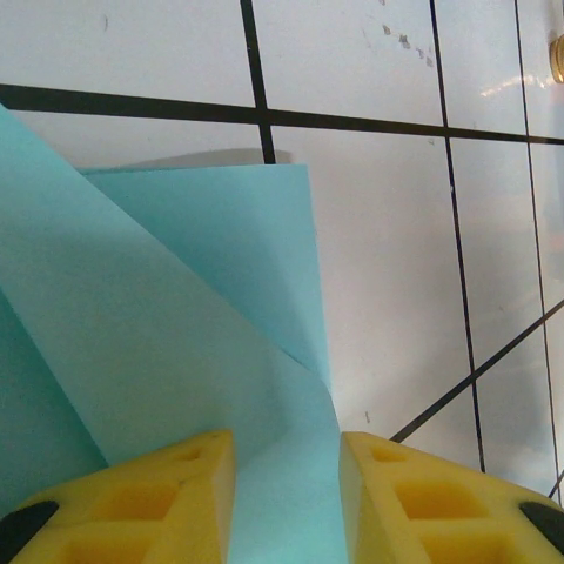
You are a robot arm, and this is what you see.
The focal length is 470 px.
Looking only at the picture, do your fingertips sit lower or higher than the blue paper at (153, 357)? lower
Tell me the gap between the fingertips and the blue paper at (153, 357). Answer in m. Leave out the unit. 0.034
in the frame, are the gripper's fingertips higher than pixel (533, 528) yes
